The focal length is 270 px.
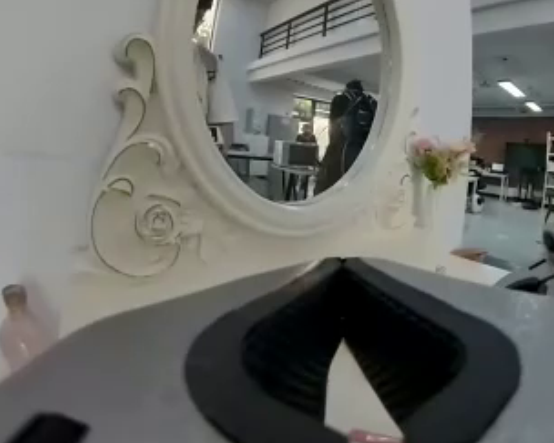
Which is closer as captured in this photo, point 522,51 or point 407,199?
point 407,199

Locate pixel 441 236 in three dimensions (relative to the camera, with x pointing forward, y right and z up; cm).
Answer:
(80.8, 51.7, -7.4)

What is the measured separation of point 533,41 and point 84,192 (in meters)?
3.851

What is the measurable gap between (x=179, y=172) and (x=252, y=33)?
0.823 ft

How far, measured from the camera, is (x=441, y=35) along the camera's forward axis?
603mm

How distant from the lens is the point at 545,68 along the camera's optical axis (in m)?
2.407

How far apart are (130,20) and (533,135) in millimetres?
7049

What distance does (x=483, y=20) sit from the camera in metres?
1.812

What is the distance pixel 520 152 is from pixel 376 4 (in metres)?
6.364

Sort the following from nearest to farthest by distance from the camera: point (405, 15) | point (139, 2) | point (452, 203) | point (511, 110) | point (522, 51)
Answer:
point (139, 2)
point (405, 15)
point (452, 203)
point (522, 51)
point (511, 110)

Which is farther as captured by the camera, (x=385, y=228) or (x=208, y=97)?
(x=385, y=228)

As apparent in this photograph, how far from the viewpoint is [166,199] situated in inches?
14.52

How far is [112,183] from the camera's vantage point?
1.101 ft

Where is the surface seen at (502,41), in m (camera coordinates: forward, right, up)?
(1.980, 2.542, 1.887)

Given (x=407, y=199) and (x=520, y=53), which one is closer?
(x=407, y=199)

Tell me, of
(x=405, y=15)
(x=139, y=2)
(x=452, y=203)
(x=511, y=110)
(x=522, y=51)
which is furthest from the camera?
(x=511, y=110)

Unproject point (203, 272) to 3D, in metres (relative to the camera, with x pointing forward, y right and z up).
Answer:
(0.439, -0.111, -0.079)

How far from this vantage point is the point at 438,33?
59.0 centimetres

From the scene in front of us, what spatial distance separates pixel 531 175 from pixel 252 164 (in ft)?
21.974

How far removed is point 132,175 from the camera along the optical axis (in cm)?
34.8

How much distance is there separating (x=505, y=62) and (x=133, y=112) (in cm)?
462.4

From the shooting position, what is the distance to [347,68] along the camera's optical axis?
1.656 ft

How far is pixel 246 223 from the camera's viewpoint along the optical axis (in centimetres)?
44.1
